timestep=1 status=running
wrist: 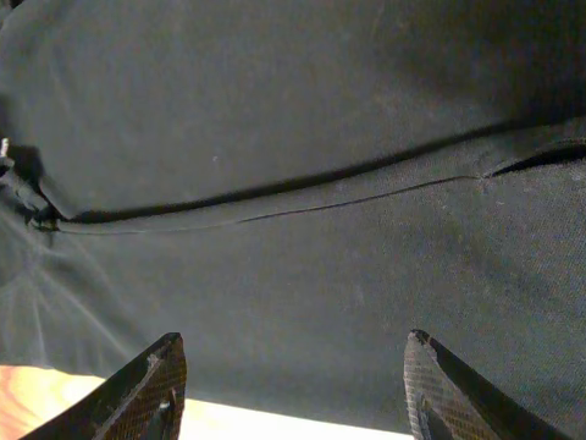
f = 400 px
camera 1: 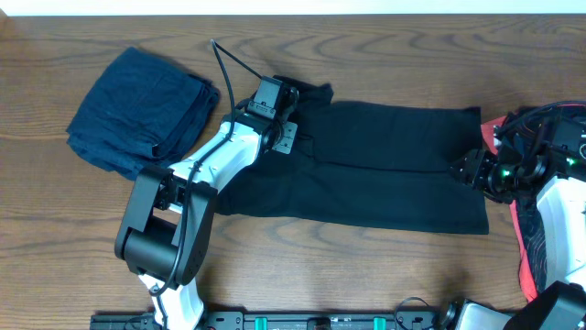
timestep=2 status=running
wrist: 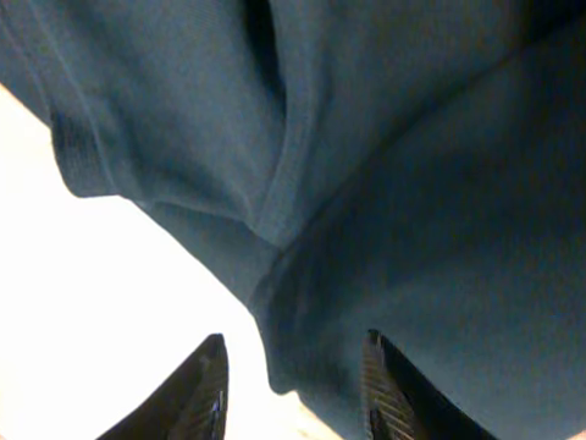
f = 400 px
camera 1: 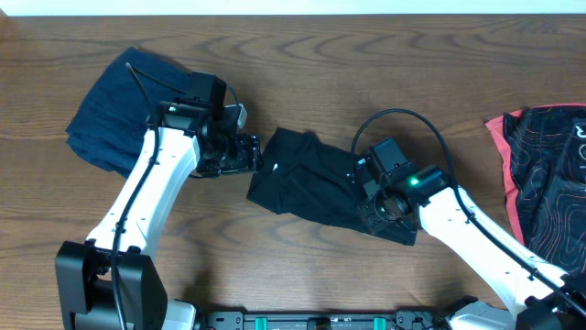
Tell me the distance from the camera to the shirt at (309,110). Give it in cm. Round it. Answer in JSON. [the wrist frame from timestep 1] {"value_cm": 20}
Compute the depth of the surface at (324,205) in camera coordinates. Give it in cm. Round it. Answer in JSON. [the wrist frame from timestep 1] {"value_cm": 21}
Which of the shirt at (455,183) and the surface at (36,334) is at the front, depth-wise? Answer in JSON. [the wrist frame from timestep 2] {"value": "shirt at (455,183)"}
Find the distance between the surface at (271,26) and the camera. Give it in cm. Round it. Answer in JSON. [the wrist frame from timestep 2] {"value_cm": 13}
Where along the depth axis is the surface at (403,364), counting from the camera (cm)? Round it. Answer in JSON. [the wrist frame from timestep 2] {"value_cm": 8}
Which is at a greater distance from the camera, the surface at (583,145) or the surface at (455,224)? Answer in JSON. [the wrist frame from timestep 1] {"value": "surface at (455,224)"}
